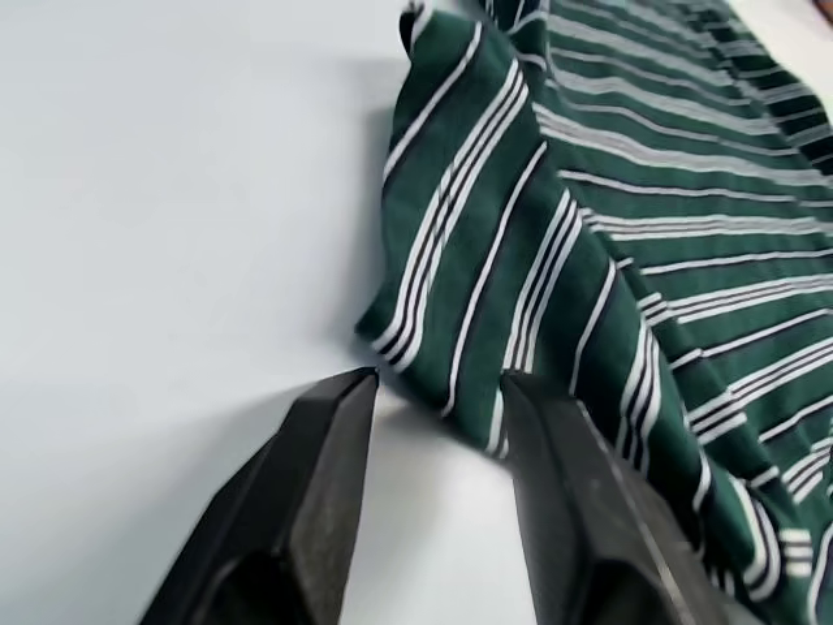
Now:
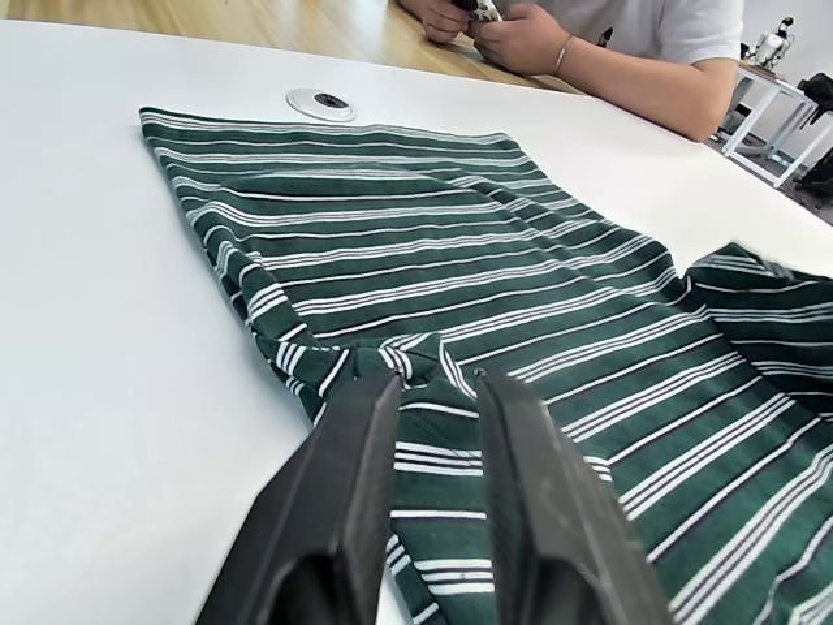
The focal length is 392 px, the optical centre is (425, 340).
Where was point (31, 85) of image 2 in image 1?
out of view
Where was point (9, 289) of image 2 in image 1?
out of view
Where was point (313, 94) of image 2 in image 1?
out of view
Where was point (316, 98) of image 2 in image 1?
out of view
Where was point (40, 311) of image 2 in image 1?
out of view
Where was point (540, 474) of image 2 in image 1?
on the gripper
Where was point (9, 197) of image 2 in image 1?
out of view
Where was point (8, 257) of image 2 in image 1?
out of view
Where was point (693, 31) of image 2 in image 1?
out of view
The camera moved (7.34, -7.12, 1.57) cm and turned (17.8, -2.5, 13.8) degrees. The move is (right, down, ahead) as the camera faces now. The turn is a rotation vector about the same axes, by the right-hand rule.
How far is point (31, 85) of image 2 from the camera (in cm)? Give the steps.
Same point in image 1: out of view, so can't triangulate
Depth by eye: about 24.4 cm
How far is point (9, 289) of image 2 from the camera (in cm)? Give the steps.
Same point in image 1: out of view, so can't triangulate
Depth by eye: about 15.9 cm
